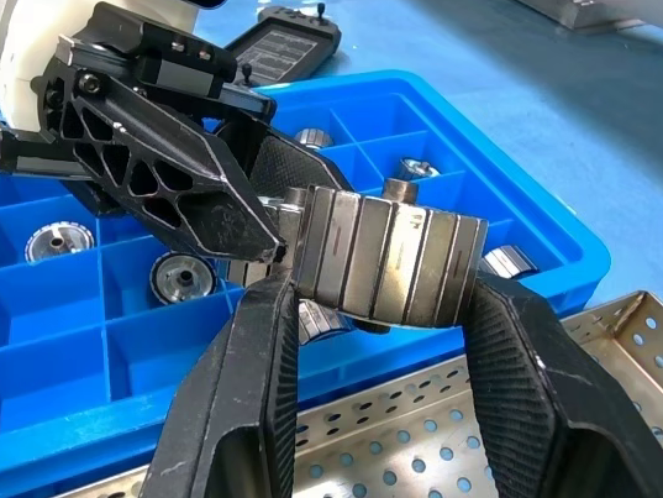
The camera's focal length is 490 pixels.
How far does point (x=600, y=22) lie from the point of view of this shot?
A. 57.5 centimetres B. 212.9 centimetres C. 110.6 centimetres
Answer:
A
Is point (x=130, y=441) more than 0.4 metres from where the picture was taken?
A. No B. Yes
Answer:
A
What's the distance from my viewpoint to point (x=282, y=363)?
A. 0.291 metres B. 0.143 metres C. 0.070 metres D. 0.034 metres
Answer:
C
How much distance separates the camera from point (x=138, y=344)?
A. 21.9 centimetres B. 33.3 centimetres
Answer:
A
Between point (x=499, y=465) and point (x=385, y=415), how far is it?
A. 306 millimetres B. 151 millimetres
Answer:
B
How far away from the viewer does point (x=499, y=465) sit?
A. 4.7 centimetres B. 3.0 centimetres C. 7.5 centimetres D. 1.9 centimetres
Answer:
C
